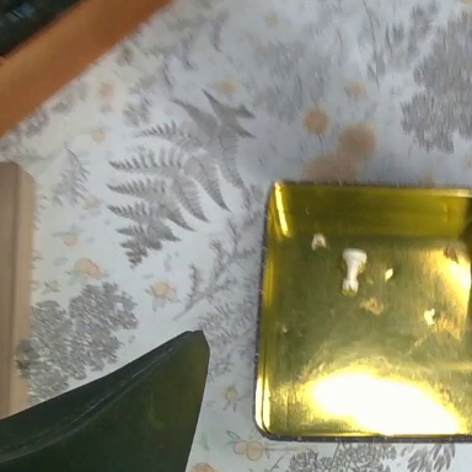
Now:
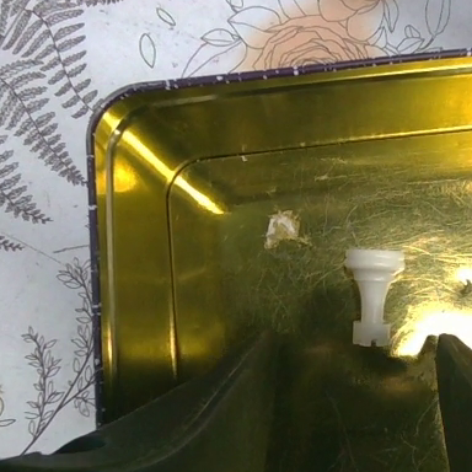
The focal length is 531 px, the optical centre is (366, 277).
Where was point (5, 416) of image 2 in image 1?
[175, 298]
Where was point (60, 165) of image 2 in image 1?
[219, 201]
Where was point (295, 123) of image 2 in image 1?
[323, 199]
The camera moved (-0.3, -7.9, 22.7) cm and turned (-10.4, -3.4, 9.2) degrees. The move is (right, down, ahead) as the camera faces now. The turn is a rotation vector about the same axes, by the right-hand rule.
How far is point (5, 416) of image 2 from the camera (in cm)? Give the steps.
Match in image 1: (175, 298)
Lens distortion: too large to triangulate
Estimated depth ≈ 16.6 cm
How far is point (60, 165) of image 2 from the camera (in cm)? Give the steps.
Match in image 1: (219, 201)
Lens distortion: small
Without the rotation = (219, 201) rotated by (10.4, 3.4, -9.2) degrees = (229, 124)
Shift in x = 229 - 60 = 169 px
Pixels from centre = 229 - 366 = -137 px
Depth = (focal length * move right - pixels from centre * move ahead) / shift = (531 * (-0.3) - (-137) * 22.7) / 169 = (-159.3 - (-3109.9)) / 169 = 2950.6 / 169 = 17.5 cm
